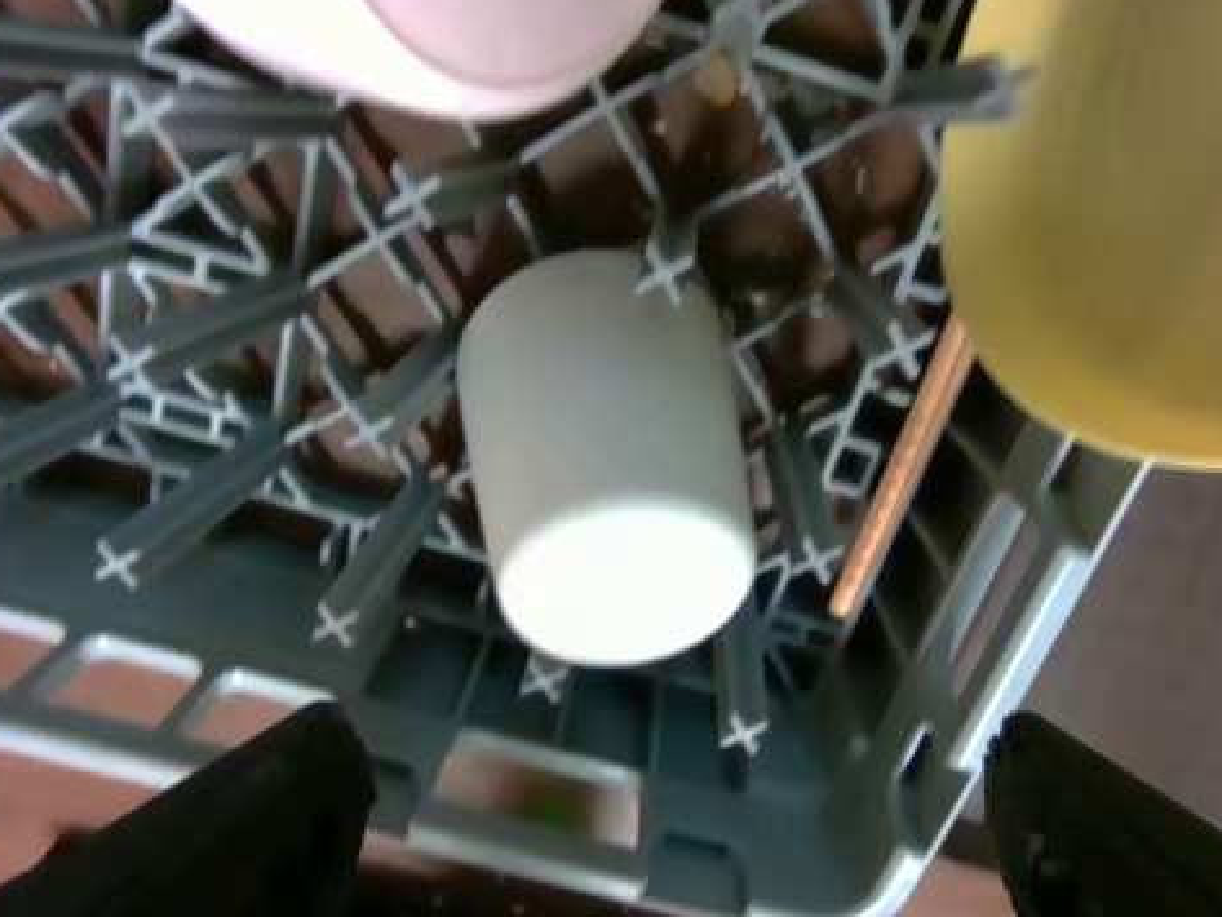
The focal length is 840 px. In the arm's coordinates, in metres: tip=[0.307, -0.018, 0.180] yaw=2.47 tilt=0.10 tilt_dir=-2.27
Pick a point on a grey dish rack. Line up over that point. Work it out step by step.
Grey dish rack: at (102, 479)
Where the gripper would land: (670, 486)
Gap right in the image ≈ -0.197 m
Gap up in the image ≈ -0.045 m
Image right, in the arm's axes = (cos(yaw), sin(yaw)) = (cos(2.47), sin(2.47)) = (-0.783, 0.622)
Image up, in the arm's axes = (-sin(yaw), cos(yaw)) = (-0.622, -0.783)
Move = gap right * image right + gap up * image up = -0.197 * (-0.783, 0.622) + (-0.045) * (-0.622, -0.783) = (0.182, -0.087) m
Target = tip + move = (0.307, -0.018) + (0.182, -0.087) = (0.489, -0.105) m
Length of the move = sqrt(0.182^2 + (-0.087)^2) = 0.202 m
Already lined up (within 0.02 m)? 0.202 >= 0.02, so no
